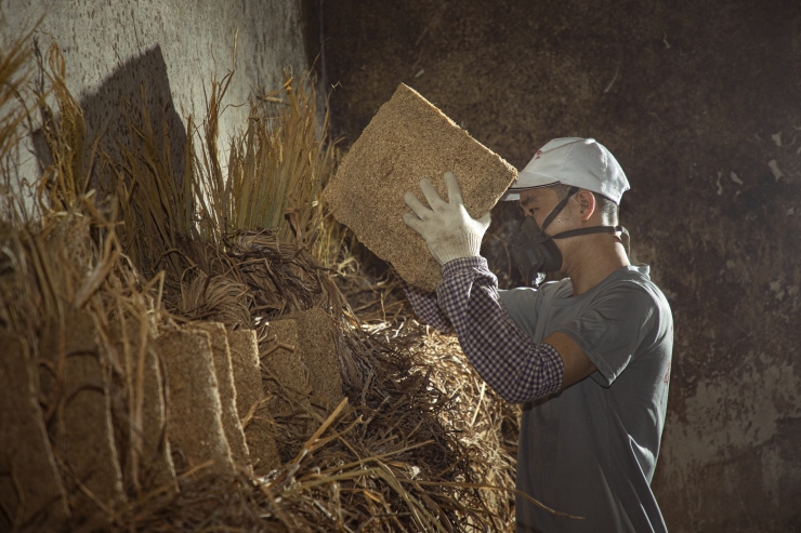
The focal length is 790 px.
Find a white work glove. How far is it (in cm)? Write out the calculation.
Position in the image: (445, 222)
Opposite edges: (420, 182), (473, 255)
Size in pixels = √((473 - 420)² + (255 - 182)²) = 90 px
True size ≈ 16.1 cm
Depth = focal length · true size / size in pixels = 790 · 16.1 / 90 = 141.3 cm
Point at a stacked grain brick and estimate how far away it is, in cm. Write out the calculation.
Position in the image: (403, 170)
Opposite edges: (364, 243), (452, 122)
Size in pixels = √((452 - 364)² + (243 - 122)²) = 150 px
True size ≈ 27.1 cm
Depth = focal length · true size / size in pixels = 790 · 27.1 / 150 = 142.7 cm
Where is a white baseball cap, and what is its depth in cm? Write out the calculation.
Position in the image: (573, 169)
Opposite edges: (517, 173), (621, 169)
Size in pixels = √((621 - 517)² + (173 - 169)²) = 104 px
True size ≈ 20.8 cm
Depth = focal length · true size / size in pixels = 790 · 20.8 / 104 = 158.0 cm
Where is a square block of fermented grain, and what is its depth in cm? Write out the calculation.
Position in the image: (86, 417)
Opposite edges: (70, 314), (99, 525)
Size in pixels = √((99 - 70)² + (525 - 314)²) = 213 px
True size ≈ 23.8 cm
Depth = focal length · true size / size in pixels = 790 · 23.8 / 213 = 88.3 cm
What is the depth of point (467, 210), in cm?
143.8
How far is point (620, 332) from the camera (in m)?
1.400
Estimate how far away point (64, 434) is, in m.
0.873
